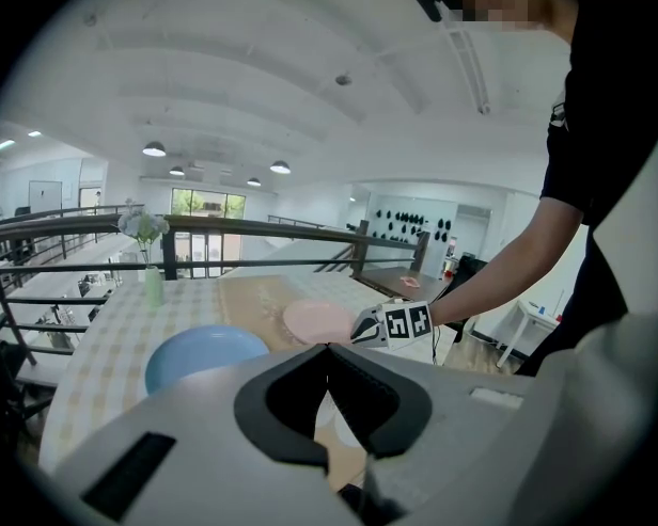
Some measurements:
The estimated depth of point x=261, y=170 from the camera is 16 feet.
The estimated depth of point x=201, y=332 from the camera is 1 foot.
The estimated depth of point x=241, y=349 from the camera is 1 foot.
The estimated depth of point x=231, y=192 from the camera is 15 feet.
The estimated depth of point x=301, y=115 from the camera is 9 feet.
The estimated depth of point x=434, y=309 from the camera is 1 foot.
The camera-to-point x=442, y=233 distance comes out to 11 feet.
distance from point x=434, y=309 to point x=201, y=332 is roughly 2 feet
